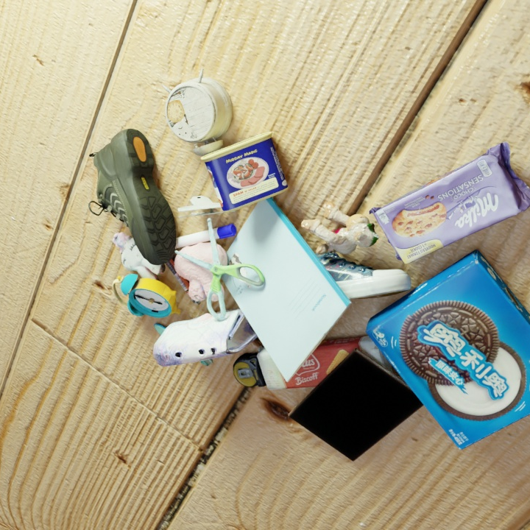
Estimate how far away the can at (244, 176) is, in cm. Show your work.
Edge pixels: (213, 184), (280, 160)
True span ≈ 11.1 cm
Span in pixels = √((280 - 213)² + (184 - 160)²) = 71 px
Focal length ≈ 680 px
Depth = focal length × true span / span in pixels = 680 × 11.1 / 71 = 106.3 cm
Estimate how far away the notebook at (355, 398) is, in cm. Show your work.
Edge pixels: (324, 441), (392, 372)
True span ≈ 16.1 cm
Span in pixels = √((392 - 324)² + (441 - 372)²) = 97 px
Depth = focal length × true span / span in pixels = 680 × 16.1 / 97 = 112.9 cm
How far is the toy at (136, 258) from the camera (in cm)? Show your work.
Edge pixels: (112, 239), (156, 278)
True span ≈ 10.8 cm
Span in pixels = √((156 - 112)² + (278 - 239)²) = 59 px
Depth = focal length × true span / span in pixels = 680 × 10.8 / 59 = 124.5 cm
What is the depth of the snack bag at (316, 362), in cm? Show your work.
Edge pixels: (261, 373), (383, 356)
True span ≈ 20.8 cm
Span in pixels = √((383 - 261)² + (373 - 356)²) = 123 px
Depth = focal length × true span / span in pixels = 680 × 20.8 / 123 = 115.0 cm
